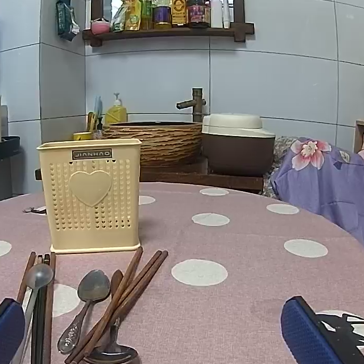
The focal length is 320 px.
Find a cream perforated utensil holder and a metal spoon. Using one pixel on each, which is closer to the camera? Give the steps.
Cream perforated utensil holder: at (95, 196), depth ≈ 43.3 cm
Metal spoon: at (39, 276), depth ≈ 34.9 cm
Depths: 34.9 < 43.3
Closer: metal spoon
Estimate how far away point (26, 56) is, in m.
1.06
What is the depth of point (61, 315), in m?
0.31
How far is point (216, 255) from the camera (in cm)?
44.3
